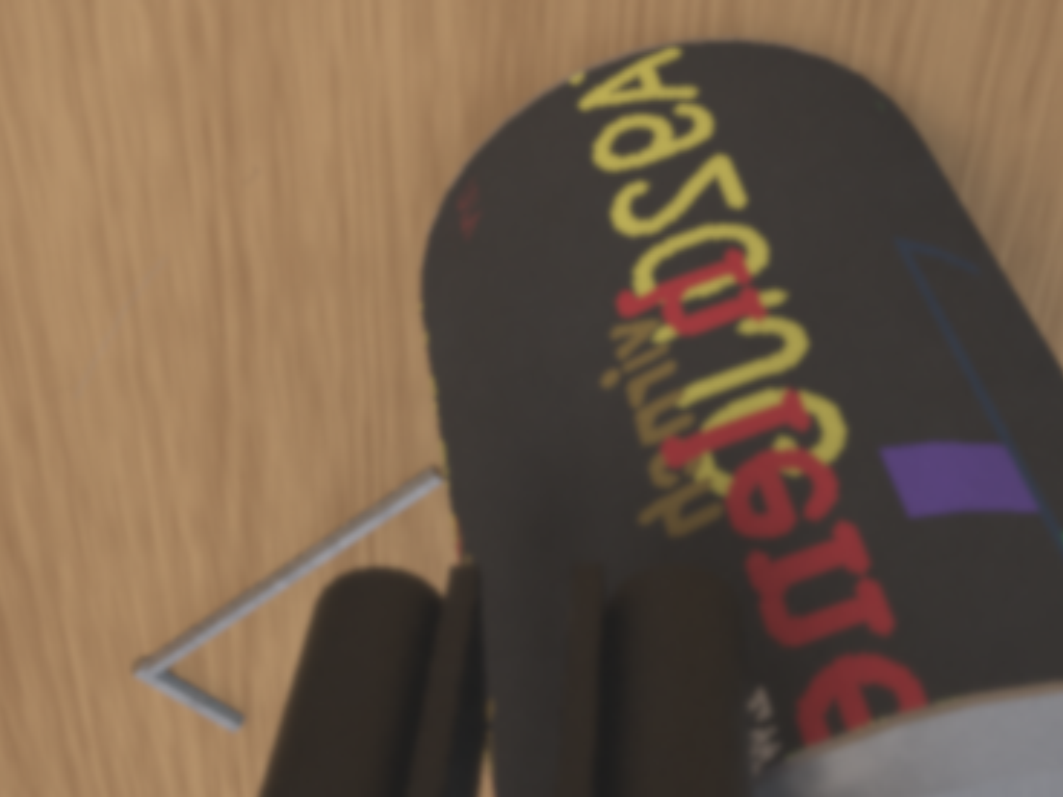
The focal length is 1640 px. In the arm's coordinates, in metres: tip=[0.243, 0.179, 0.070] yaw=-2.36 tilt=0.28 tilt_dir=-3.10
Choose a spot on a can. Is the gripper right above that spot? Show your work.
Can: pixel (836, 466)
Where the gripper would land: (413, 12)
Error right in the picture ≈ 0.030 m
Error up in the picture ≈ -0.006 m
Picture right, in the arm's axes = (cos(yaw), sin(yaw)) = (cos(-2.36), sin(-2.36)) = (-0.710, -0.704)
Picture up, in the arm's axes = (-sin(yaw), cos(yaw)) = (0.704, -0.710)
Move = error right * picture right + error up * picture up = 0.030 * (-0.710, -0.704) + (-0.006) * (0.704, -0.710) = (-0.026, -0.017) m
Target = tip + move = (0.243, 0.179) + (-0.026, -0.017) = (0.217, 0.162) m
Distance to move = sqrt((-0.026)^2 + (-0.017)^2) = 0.031 m
Lined up (within 0.02 m)? 0.031 >= 0.02, so no
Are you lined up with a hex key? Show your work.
Hex key: pixel (261, 593)
Where the gripper would land: (413, 12)
Error right in the picture ≈ -0.031 m
Error up in the picture ≈ -0.096 m
Picture right, in the arm's axes = (cos(yaw), sin(yaw)) = (cos(-2.36), sin(-2.36)) = (-0.710, -0.704)
Picture up, in the arm's axes = (-sin(yaw), cos(yaw)) = (0.704, -0.710)
Move = error right * picture right + error up * picture up = -0.031 * (-0.710, -0.704) + (-0.096) * (0.704, -0.710) = (-0.046, 0.090) m
Target = tip + move = (0.243, 0.179) + (-0.046, 0.090) = (0.197, 0.269) m
Distance to move = sqrt((-0.046)^2 + 0.090^2) = 0.101 m
Lined up (within 0.02 m)? 0.101 >= 0.02, so no
